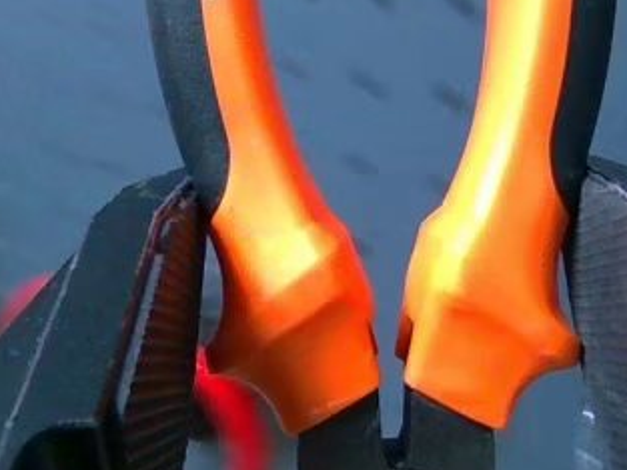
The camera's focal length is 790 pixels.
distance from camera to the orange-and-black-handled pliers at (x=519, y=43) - 3.2 inches
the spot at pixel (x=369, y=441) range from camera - 3.5 inches
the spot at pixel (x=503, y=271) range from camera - 3.3 inches
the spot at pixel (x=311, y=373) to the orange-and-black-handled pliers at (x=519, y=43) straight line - 1.7 inches
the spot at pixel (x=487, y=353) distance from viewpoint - 3.4 inches
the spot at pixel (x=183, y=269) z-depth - 3.3 inches
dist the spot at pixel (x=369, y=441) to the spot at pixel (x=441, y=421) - 0.3 inches
